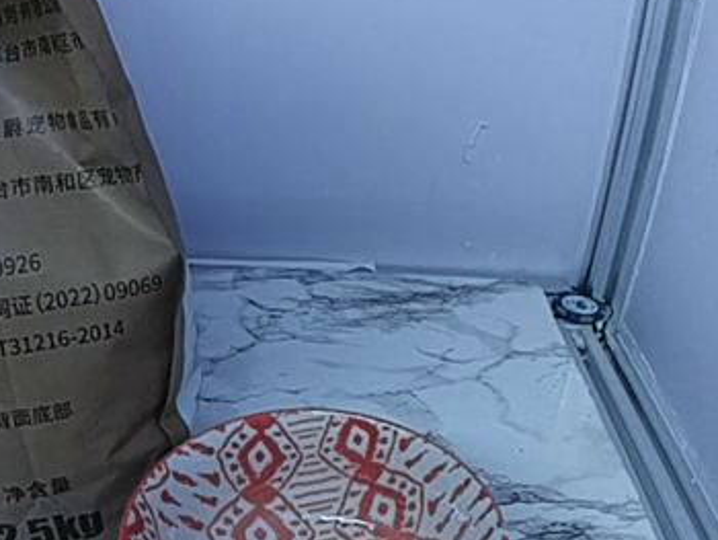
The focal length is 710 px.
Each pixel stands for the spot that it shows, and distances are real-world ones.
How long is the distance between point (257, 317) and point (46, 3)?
0.858ft

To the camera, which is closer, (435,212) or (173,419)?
(173,419)

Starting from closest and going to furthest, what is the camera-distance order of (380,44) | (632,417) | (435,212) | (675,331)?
(632,417), (675,331), (380,44), (435,212)

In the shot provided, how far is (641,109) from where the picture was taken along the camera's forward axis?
441mm

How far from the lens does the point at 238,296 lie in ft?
1.418

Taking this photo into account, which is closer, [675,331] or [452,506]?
[452,506]

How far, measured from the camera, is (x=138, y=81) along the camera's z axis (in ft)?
1.453

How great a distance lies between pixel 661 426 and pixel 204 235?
0.330m

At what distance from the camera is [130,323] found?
0.645 ft

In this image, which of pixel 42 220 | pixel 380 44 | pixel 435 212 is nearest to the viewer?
pixel 42 220

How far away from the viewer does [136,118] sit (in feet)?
0.612

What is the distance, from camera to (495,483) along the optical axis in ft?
0.985

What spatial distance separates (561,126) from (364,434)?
0.299 metres

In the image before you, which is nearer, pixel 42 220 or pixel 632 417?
pixel 42 220

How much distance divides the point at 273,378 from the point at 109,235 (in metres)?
0.186

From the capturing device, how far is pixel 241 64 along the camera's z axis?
0.443 metres

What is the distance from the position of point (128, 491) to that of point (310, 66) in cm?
30.8

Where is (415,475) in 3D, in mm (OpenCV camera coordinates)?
(20, 74, 247)

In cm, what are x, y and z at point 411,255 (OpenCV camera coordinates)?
(3.7, -1.0, 50.4)

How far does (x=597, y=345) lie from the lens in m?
0.435

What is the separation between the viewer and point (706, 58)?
0.387 meters

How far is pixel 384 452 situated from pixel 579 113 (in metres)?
0.308

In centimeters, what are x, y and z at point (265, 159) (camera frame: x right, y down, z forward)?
(-6.3, -7.5, 47.2)
